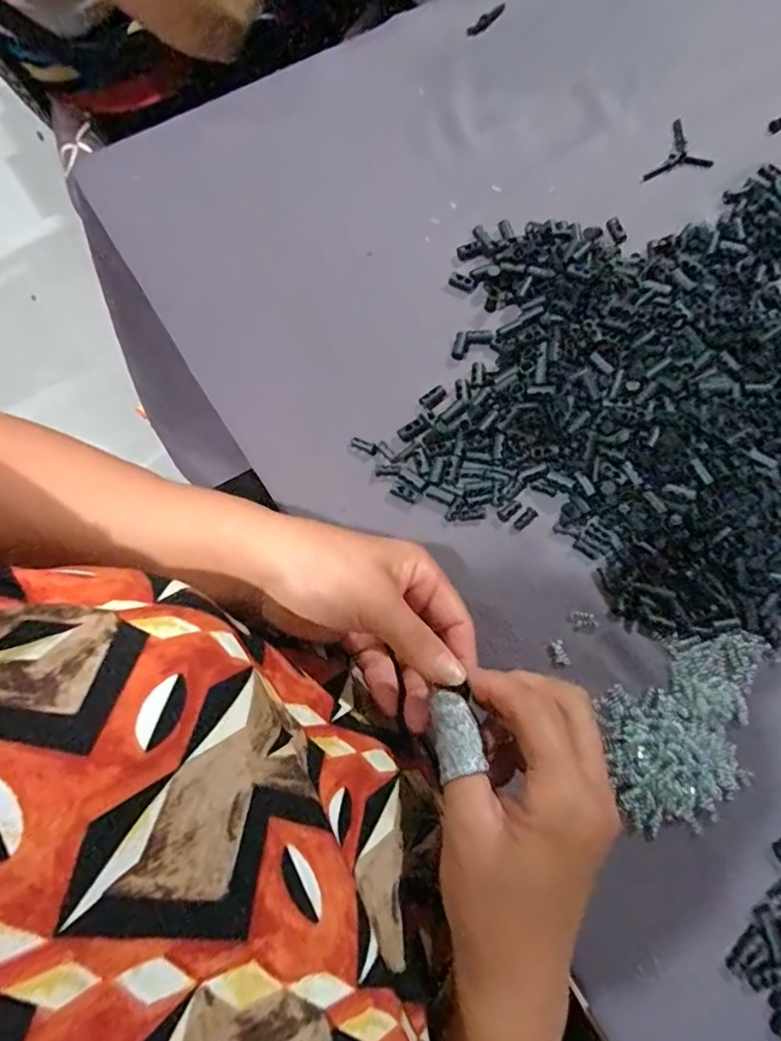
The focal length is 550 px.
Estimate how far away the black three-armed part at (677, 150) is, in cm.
43.8
